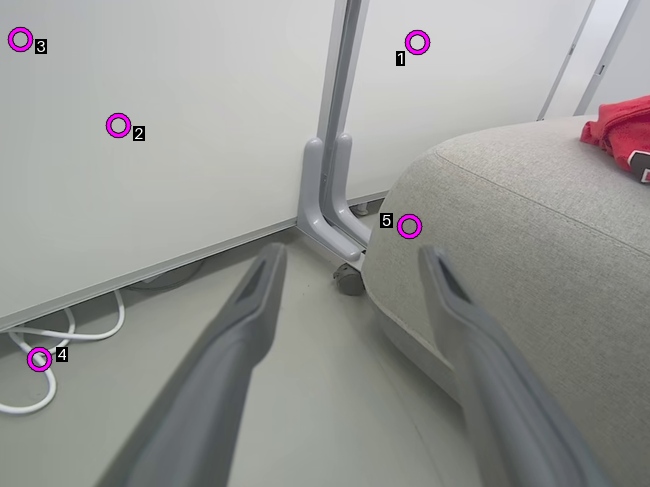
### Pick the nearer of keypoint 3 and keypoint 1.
Keypoint 3.

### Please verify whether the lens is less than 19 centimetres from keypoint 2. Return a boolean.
False

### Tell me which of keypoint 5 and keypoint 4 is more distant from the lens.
Keypoint 4.

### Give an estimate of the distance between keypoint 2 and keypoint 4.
Roughly 32.7 centimetres.

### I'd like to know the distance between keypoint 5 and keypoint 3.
Roughly 42.4 centimetres.

